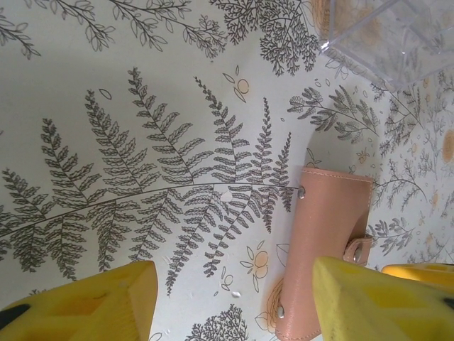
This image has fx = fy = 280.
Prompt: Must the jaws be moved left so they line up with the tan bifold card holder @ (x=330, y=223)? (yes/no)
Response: No.

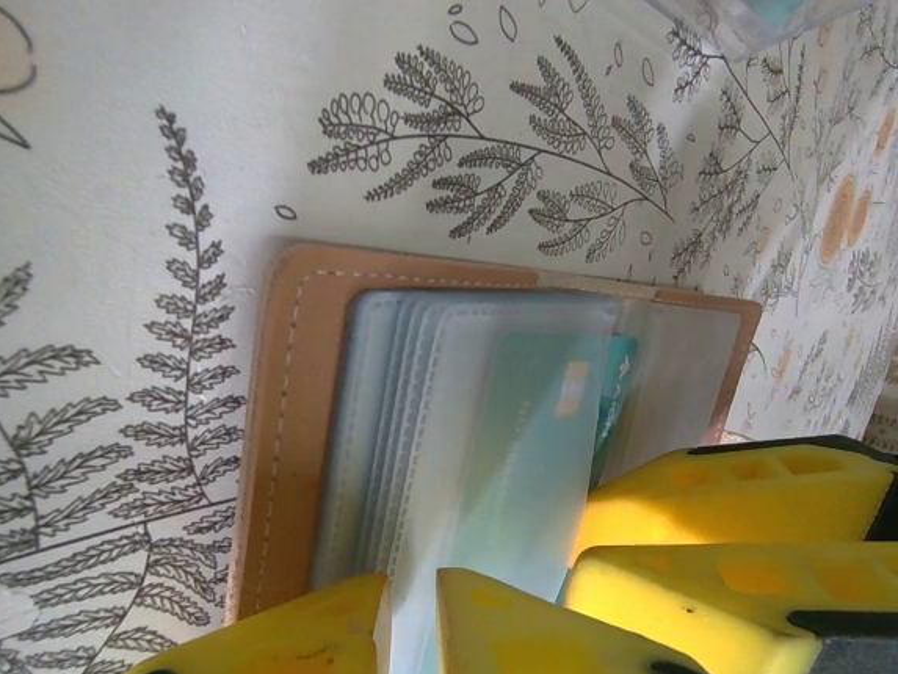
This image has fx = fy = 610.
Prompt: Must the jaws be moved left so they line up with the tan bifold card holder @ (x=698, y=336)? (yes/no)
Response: No.

